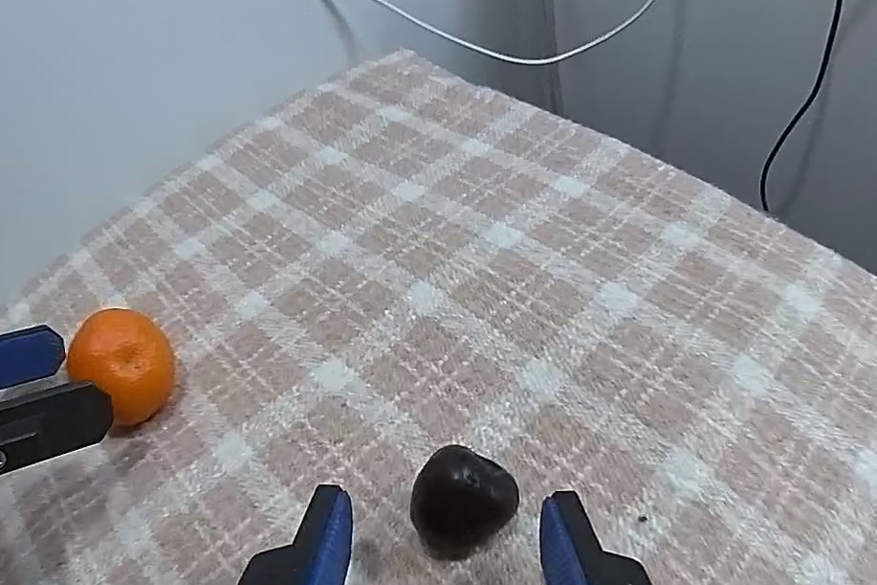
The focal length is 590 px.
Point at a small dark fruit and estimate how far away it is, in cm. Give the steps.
Pixel: (465, 499)
Opposite edges: (418, 536), (498, 464)
Apparent size = sqrt((498 - 418)**2 + (536 - 464)**2) = 108 px
Real size ~ 2.6 cm
Depth = focal length * real size / apparent size = 590 * 2.6 / 108 = 14.2 cm
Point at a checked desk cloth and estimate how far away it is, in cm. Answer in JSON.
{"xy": [532, 250], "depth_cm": 19.7}
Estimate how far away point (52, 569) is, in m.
0.143
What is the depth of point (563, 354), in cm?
17.0
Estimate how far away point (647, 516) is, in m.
0.136
